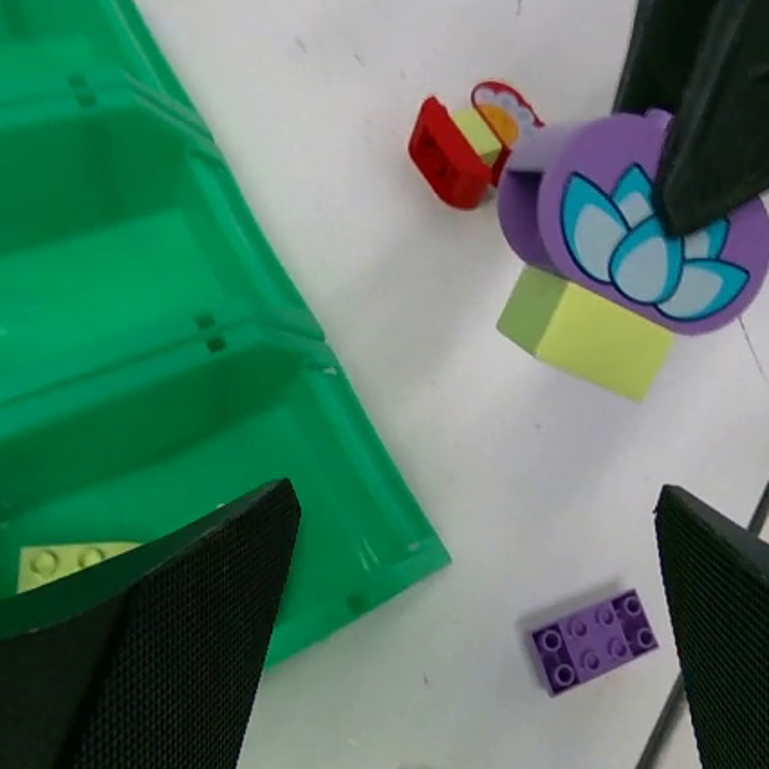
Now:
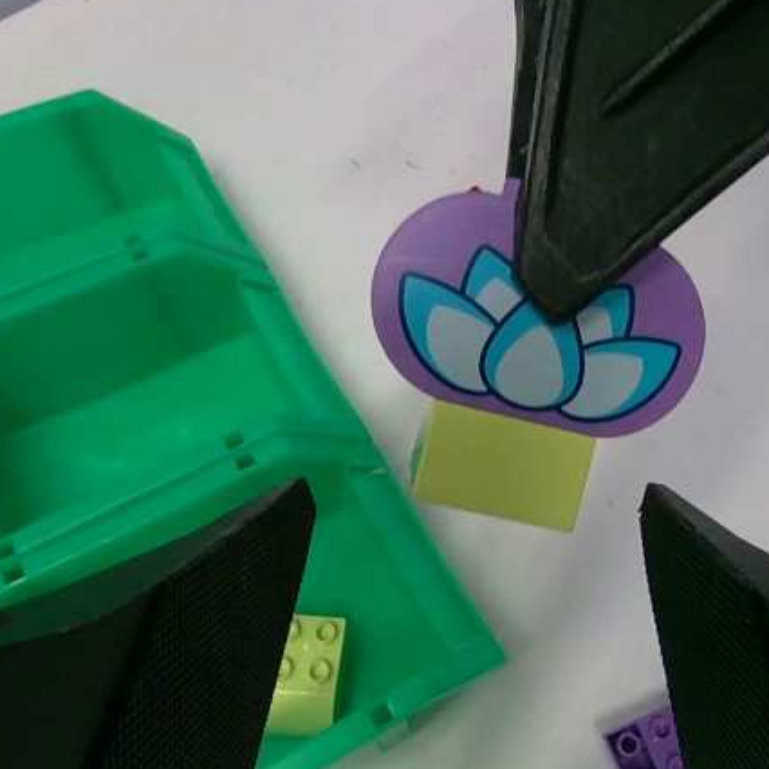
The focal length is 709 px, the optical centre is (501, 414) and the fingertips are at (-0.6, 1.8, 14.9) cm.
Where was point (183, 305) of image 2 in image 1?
[121, 166]
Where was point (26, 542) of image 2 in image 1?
out of view
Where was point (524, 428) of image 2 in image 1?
[628, 317]
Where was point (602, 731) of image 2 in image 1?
[526, 628]
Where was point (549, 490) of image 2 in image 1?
[633, 369]
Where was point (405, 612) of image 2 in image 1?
[347, 512]
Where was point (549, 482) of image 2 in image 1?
[634, 363]
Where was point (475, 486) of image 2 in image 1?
[579, 357]
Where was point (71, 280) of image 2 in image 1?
[0, 113]
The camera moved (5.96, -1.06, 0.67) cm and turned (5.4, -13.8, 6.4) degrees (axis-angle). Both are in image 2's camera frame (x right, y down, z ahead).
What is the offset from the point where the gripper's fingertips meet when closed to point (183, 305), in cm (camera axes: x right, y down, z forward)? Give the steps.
Match in image 1: (121, 166)
Lens distortion: small
With the camera's turn undone = (121, 166) rotated by (-5.4, 13.8, -6.4) degrees = (307, 288)
Parallax in x = 307 - 183 = 124 px
Pixels from centre = 307 - 501 = -194 px
Depth = (focal length × move right - pixels from centre × move ahead) / parallax = (709 × 5.96 - (-194) × 0.67) / 124 = (4225.64 - (-129.98)) / 124 = 4355.62 / 124 = 35.1 cm
Right of the camera = (x - centre x) × depth / focal length = (183 - 501) × 35.1 / 709 = -15.7 cm
Down from the camera = (y - centre y) × depth / focal length = (305 - 414) × 35.1 / 709 = -5.4 cm
From the fingertips = (right, down, depth) - fingertips = (-15.7, -5.4, 35.1) - (-0.6, 1.8, 14.9) = (-15.1, -7.2, 20.2) cm
Is that point where the fingertips would close? no
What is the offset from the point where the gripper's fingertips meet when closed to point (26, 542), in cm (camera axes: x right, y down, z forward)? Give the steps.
Match in image 1: out of view, so can't triangulate
Depth by eye ≈ 25.6 cm
Right of the camera ≈ -17.4 cm
Down from the camera ≈ 4.7 cm
From the fingertips = (right, down, depth) - fingertips = (-17.4, 4.7, 25.6) - (-0.6, 1.8, 14.9) = (-16.8, 2.9, 10.7) cm
Is that point where the fingertips would close? no
